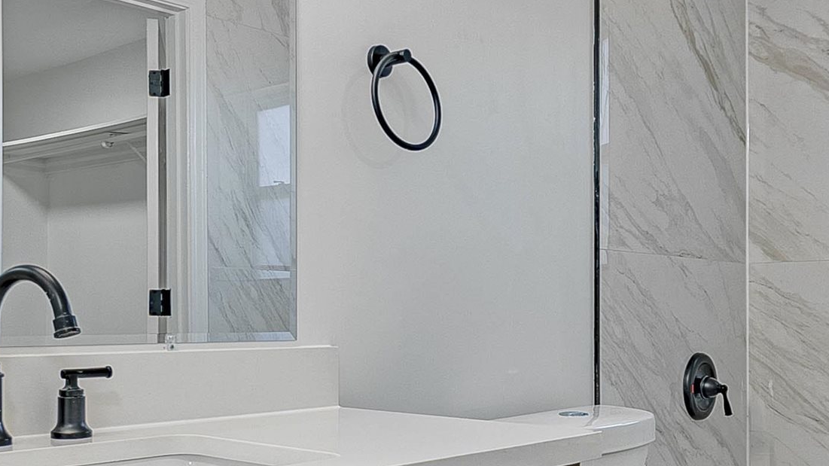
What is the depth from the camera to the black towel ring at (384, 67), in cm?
190.0
